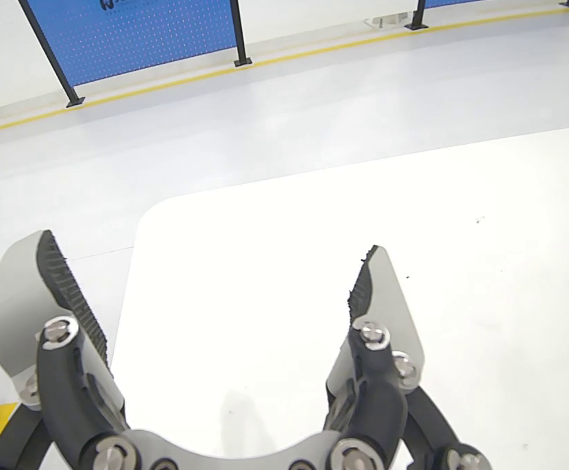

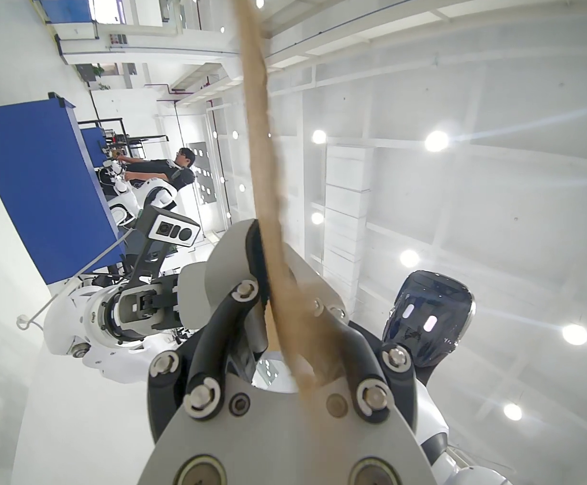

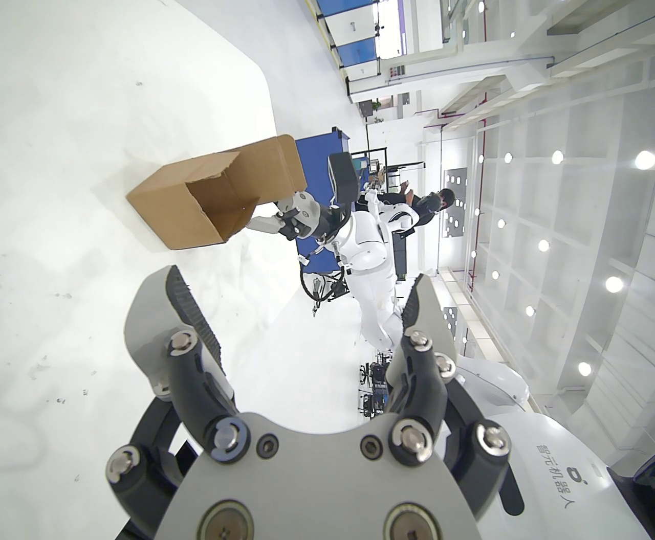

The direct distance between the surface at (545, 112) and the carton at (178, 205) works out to 24.6 ft.
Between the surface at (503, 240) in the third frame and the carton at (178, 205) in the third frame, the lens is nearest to the carton at (178, 205) in the third frame.
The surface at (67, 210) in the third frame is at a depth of 0.7 ft.
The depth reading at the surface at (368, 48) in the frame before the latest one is 12.4 ft.
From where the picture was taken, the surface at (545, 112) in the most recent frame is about 15.6 ft away.
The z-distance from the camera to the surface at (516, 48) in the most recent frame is 14.2 ft.
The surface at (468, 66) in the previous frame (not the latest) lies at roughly 9.5 ft from the camera.
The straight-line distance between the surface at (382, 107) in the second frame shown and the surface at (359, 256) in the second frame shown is 10.4 ft.
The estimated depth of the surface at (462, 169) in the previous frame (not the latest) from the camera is 11.0 ft.
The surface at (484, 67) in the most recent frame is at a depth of 15.6 ft.
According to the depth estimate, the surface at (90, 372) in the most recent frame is 0.7 ft from the camera.
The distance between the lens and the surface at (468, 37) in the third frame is 16.8 ft.
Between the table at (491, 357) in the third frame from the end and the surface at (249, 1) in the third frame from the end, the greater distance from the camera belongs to the surface at (249, 1) in the third frame from the end.
